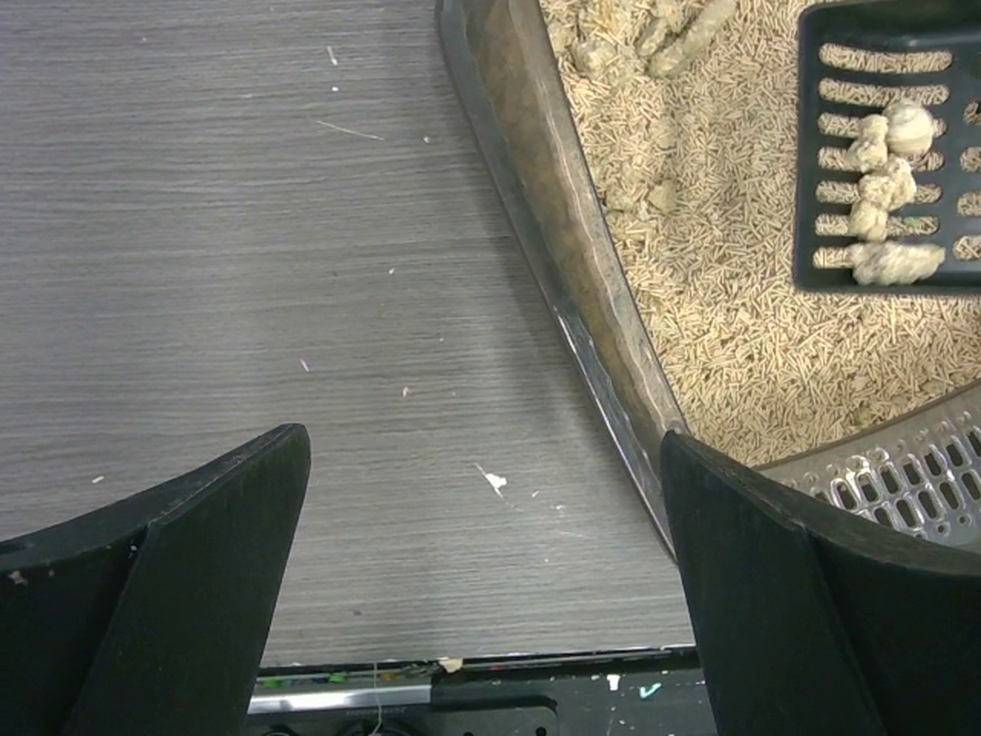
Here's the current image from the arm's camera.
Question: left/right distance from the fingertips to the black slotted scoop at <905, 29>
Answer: Roughly 14.0cm to the right.

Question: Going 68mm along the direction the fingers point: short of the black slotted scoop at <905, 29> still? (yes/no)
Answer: Yes

